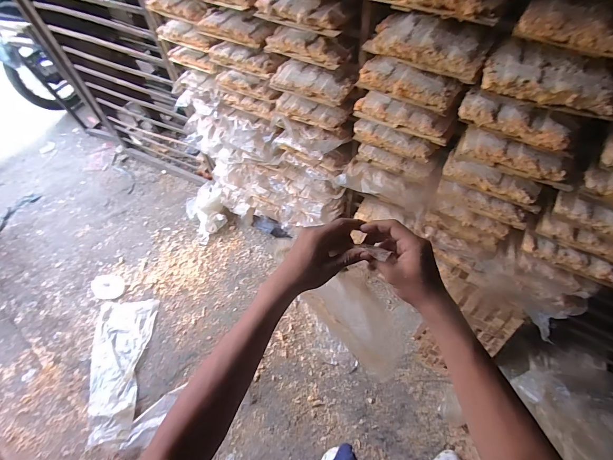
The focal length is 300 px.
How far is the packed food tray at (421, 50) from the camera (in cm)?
64.5
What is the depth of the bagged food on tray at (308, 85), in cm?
85.4
